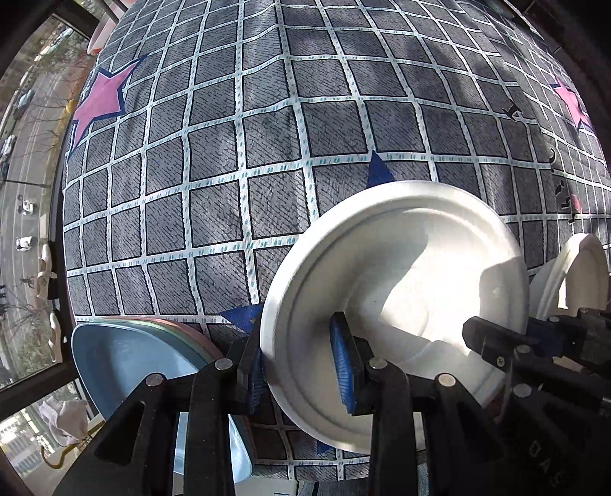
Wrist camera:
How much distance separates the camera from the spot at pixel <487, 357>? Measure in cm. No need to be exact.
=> ~8 cm.
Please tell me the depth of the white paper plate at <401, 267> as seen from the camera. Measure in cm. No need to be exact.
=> ~12 cm.
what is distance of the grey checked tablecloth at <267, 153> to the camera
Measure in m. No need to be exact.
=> ~0.14 m.
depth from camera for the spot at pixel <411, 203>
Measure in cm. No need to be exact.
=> ~9 cm.
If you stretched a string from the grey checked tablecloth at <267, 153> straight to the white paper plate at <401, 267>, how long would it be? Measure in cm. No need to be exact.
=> ~10 cm.
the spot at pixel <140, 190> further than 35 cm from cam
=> No.
